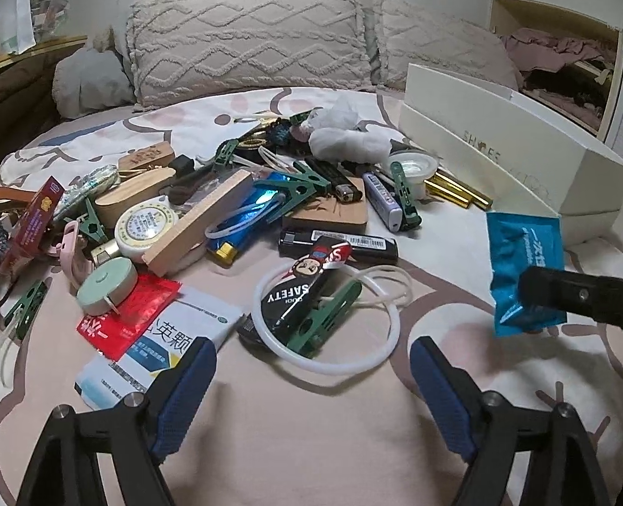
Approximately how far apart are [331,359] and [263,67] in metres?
0.728

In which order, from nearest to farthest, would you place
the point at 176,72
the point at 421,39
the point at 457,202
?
the point at 457,202 < the point at 176,72 < the point at 421,39

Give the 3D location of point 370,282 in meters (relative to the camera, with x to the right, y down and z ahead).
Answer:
(0.037, 0.018, 0.175)

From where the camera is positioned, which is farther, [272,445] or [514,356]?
[514,356]

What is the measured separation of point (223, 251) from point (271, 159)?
0.109 metres

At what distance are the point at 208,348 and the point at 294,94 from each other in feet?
1.391

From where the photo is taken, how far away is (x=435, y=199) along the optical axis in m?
0.256

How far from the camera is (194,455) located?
0.094 m

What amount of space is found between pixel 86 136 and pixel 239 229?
43.8 centimetres

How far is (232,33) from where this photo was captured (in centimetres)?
54.4

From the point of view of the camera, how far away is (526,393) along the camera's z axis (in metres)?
0.111

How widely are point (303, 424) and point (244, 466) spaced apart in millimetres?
33

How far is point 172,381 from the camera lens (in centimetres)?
7.7

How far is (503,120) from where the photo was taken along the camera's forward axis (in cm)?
21.8

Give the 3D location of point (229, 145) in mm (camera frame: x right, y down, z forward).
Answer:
(-81, -107, 263)

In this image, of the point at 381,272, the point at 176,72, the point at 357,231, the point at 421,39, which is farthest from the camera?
the point at 421,39

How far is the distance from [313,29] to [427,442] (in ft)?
2.787

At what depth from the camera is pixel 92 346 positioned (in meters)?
0.126

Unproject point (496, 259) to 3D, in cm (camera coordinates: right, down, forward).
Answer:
(9.2, 0.2, 12.0)

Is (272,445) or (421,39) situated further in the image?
(421,39)

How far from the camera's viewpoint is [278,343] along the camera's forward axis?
0.410 feet

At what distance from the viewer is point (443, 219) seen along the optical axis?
232mm

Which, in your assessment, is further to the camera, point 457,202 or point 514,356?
point 457,202
